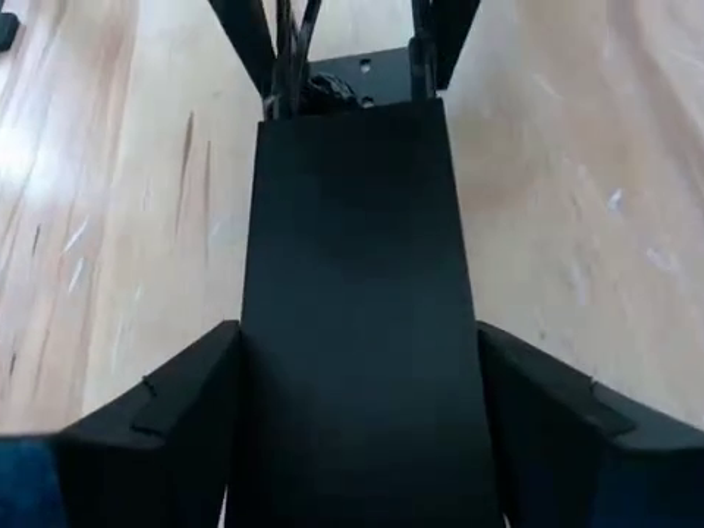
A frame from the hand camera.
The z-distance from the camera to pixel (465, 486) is 82 millimetres.
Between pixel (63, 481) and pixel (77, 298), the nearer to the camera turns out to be pixel (63, 481).
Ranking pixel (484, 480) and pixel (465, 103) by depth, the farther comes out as pixel (465, 103).
